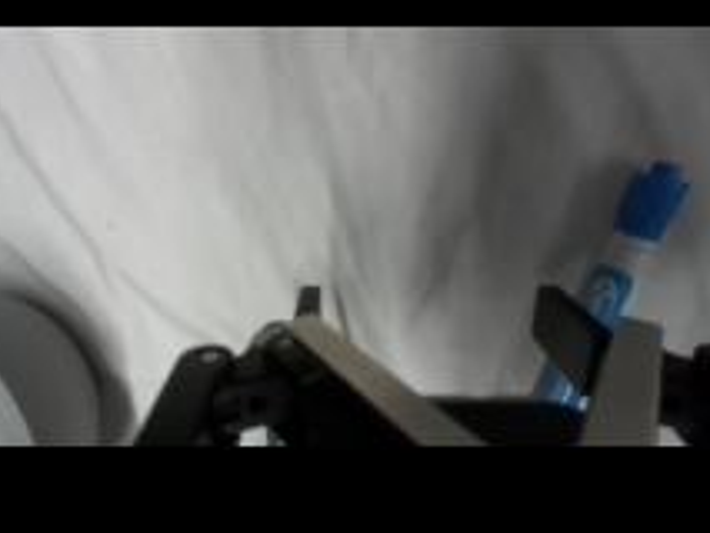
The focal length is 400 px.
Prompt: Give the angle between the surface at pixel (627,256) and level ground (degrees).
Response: 19°.

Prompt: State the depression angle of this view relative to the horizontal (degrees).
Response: 70°.

